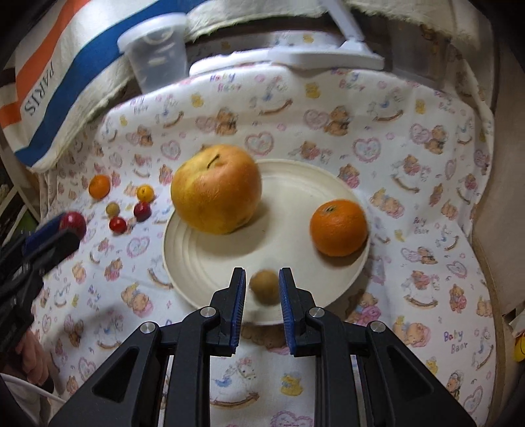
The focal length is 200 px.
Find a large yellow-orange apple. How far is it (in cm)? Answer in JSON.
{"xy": [217, 188], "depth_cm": 14.6}
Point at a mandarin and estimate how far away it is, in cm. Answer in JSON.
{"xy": [339, 226], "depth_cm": 14.4}
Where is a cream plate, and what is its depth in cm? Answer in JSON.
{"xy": [294, 184], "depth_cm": 23.1}
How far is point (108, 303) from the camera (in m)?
0.155
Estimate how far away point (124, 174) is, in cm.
29.3
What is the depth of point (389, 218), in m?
0.214
